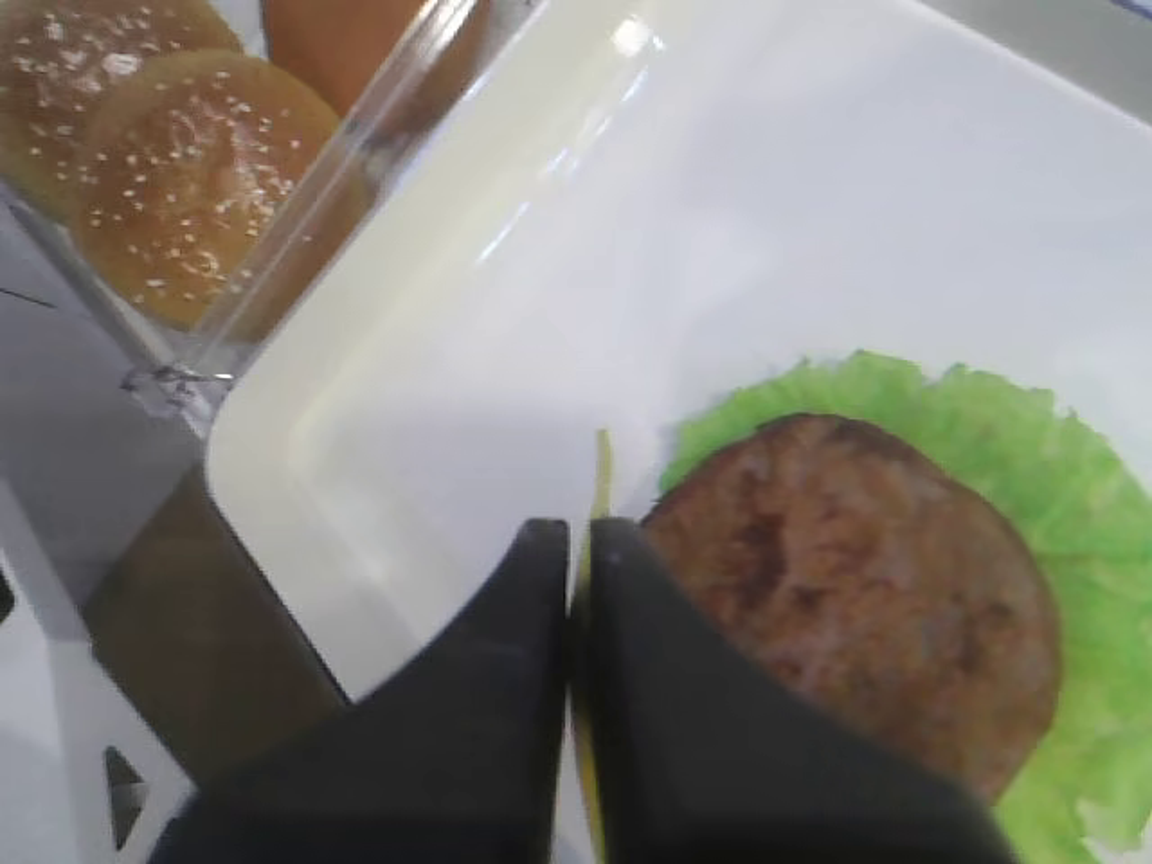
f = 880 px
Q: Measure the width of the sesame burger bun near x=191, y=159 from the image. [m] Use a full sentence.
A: The true width of the sesame burger bun near x=191, y=159 is 0.065m.
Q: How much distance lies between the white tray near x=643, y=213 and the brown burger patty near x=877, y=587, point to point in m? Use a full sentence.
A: The distance of the white tray near x=643, y=213 from the brown burger patty near x=877, y=587 is about 0.135m.
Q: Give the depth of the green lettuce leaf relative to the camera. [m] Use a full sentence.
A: From the lens, the green lettuce leaf is about 0.184m away.
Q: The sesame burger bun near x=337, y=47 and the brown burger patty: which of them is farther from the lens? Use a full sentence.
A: Between the sesame burger bun near x=337, y=47 and the brown burger patty, the object deeper in the scene is the sesame burger bun.
